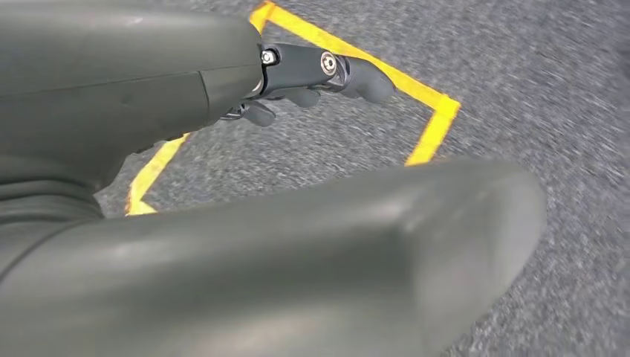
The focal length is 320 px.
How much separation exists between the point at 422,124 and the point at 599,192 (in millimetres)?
359

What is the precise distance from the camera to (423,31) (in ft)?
2.184

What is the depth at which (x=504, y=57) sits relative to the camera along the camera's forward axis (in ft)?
2.147

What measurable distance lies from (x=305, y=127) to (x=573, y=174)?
1.728ft

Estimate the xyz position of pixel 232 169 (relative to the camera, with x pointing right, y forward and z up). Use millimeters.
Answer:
(-160, 623, 13)

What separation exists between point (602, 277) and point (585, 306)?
62mm

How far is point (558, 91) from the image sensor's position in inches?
25.26

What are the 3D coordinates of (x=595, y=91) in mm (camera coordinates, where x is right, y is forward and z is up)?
(565, 641, 170)

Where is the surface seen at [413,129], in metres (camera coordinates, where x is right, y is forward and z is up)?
(0.193, 0.631, 0.091)

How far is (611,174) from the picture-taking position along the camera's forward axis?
611 mm

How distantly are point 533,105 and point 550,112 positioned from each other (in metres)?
0.034

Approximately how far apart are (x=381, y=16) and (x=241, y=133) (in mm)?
382

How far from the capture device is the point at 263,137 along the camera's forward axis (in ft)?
2.079

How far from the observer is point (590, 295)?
574 mm

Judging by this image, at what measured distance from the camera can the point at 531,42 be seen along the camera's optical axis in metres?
0.660

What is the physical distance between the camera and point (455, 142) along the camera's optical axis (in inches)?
24.62

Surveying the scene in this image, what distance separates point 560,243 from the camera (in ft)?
1.935

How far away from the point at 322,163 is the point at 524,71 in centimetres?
45.8
